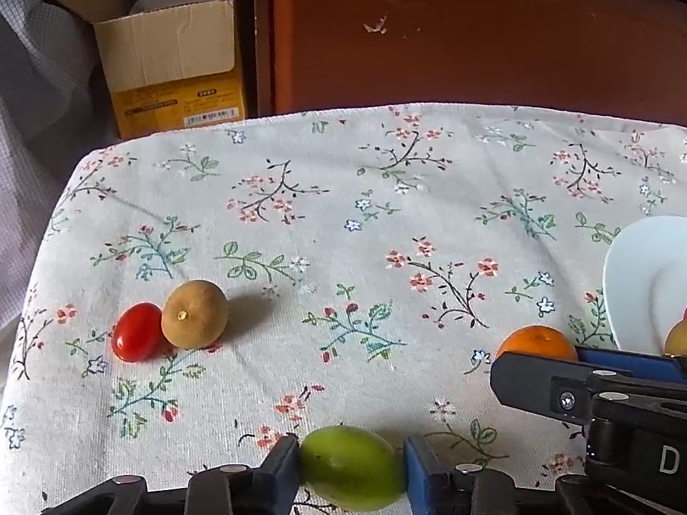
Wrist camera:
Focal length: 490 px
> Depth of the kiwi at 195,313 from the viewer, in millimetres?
Around 183 millimetres
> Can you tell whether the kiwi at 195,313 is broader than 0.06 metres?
Nope
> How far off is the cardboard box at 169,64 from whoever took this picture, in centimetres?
Around 36.2 centimetres
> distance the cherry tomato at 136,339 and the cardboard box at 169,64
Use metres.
Around 0.306 metres
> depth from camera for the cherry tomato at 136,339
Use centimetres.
Around 18.3 centimetres
